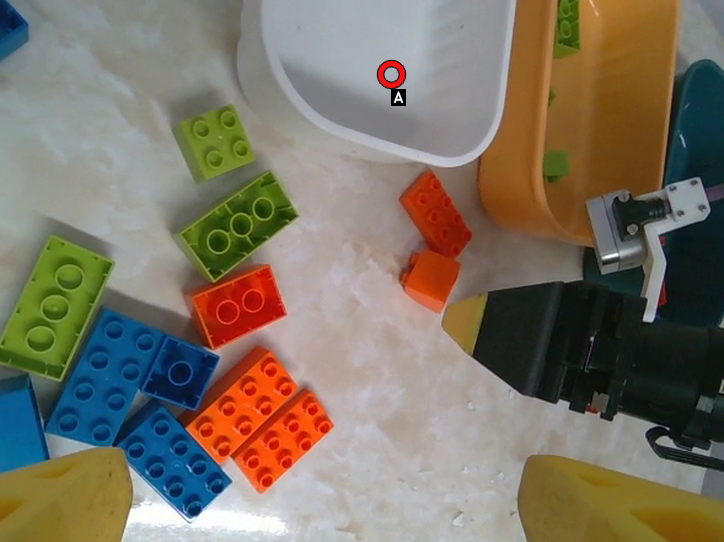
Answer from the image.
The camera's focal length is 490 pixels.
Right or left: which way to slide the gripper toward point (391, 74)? right
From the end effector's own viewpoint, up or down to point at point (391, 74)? Up, in its own frame.
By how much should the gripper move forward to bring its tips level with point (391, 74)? About 11.6 inches along the axis.
